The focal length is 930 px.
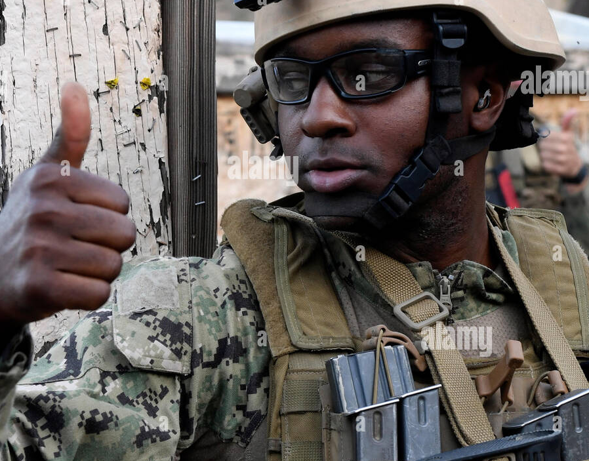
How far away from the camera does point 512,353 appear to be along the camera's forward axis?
2.05m

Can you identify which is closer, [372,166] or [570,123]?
[372,166]

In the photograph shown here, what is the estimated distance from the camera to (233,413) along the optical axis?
6.79 ft

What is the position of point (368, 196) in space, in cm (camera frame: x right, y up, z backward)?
(17, 8, -220)

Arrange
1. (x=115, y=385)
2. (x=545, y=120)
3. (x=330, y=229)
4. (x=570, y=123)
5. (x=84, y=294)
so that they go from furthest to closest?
(x=545, y=120) → (x=570, y=123) → (x=330, y=229) → (x=115, y=385) → (x=84, y=294)

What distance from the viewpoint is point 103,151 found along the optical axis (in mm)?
2250

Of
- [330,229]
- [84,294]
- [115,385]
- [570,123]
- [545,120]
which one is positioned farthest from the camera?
[545,120]

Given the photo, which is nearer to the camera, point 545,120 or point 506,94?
point 506,94

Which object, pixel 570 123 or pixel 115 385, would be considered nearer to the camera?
pixel 115 385

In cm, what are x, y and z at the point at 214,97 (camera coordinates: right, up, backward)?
(-22, 37, -258)

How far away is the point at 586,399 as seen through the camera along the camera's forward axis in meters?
2.12

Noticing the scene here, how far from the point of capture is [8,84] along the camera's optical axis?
212 cm

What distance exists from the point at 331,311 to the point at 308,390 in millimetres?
225

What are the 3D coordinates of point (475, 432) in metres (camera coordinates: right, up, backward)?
(0.39, -0.43, -2.03)

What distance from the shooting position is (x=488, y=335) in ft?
7.53

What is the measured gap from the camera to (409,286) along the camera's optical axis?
2255 mm

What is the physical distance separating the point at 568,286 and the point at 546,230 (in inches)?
10.1

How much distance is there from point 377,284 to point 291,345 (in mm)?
301

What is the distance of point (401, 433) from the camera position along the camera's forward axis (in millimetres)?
1983

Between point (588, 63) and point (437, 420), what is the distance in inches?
224

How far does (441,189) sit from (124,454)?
1.01 metres

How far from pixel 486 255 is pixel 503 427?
1.94 feet

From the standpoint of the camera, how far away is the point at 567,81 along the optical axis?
22.9 ft
